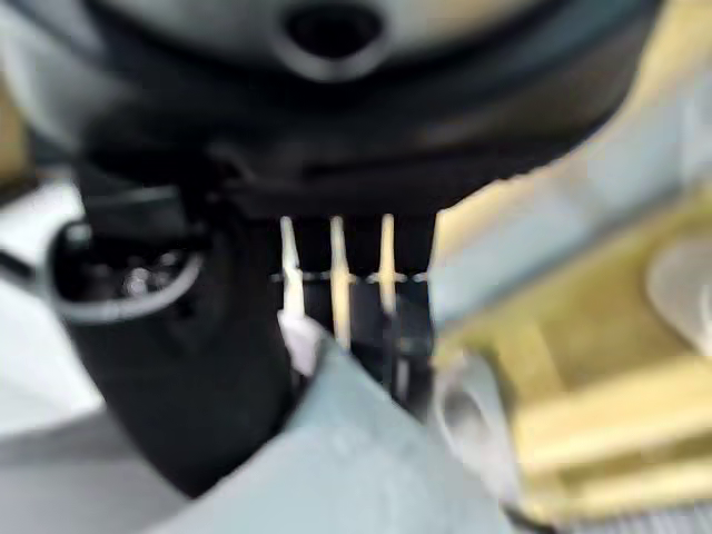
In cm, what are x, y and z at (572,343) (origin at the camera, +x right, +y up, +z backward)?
(32.1, -9.3, -49.3)

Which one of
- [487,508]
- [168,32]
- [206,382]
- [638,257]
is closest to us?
[168,32]

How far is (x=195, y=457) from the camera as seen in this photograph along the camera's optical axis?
0.072 m

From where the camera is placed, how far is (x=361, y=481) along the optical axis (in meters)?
0.069

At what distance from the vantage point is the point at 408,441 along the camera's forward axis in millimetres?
82

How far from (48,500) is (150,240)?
0.231ft

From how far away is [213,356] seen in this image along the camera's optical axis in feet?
0.201

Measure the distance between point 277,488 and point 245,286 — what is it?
0.123ft

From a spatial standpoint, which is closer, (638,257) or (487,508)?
(487,508)

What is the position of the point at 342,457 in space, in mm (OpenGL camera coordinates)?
(-3, -37, -70)

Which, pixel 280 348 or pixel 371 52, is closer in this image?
pixel 371 52

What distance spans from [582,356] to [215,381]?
0.542 meters

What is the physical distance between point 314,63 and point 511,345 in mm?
612

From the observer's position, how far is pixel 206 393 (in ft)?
0.209

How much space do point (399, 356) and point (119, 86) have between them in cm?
11.7

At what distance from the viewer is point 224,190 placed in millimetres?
58

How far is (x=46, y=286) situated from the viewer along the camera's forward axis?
0.052 metres

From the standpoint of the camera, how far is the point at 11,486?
74 millimetres

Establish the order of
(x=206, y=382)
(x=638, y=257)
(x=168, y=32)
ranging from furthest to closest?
(x=638, y=257)
(x=206, y=382)
(x=168, y=32)

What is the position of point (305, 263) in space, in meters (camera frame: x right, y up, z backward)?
(-0.020, 0.007, -0.135)

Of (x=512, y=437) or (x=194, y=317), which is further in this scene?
(x=512, y=437)

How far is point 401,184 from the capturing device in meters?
0.062

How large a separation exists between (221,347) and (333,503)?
0.036 meters
